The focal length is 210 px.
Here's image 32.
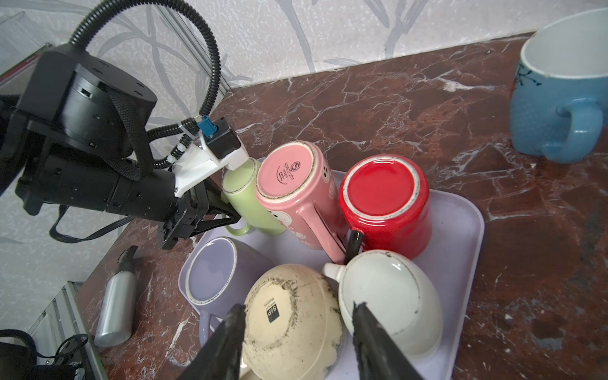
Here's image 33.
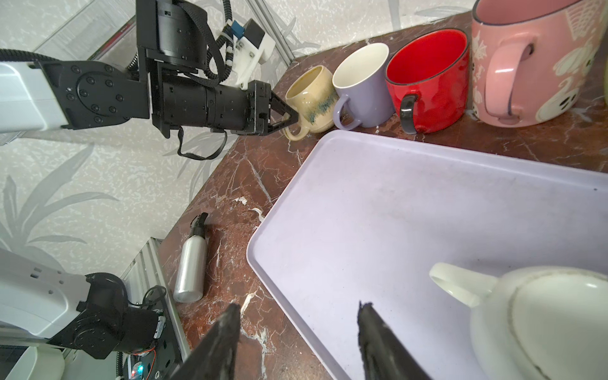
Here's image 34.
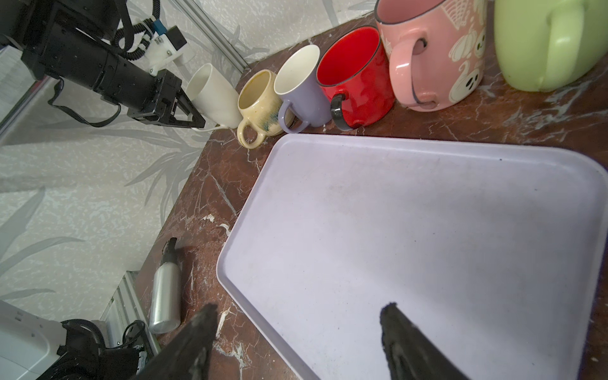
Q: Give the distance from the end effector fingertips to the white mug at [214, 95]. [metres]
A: about 0.395 meters
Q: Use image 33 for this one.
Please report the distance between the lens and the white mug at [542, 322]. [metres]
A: about 0.097 meters
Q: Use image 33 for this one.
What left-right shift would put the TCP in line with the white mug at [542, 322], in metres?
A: 0.113 meters to the right
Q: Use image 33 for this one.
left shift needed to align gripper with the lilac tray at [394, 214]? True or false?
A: false
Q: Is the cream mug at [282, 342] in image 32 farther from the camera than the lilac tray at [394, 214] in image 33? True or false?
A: false
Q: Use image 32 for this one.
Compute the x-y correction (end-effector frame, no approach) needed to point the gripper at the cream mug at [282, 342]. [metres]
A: 0.009 meters to the left and 0.088 meters down
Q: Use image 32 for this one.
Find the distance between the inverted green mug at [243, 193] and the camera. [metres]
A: about 0.267 meters
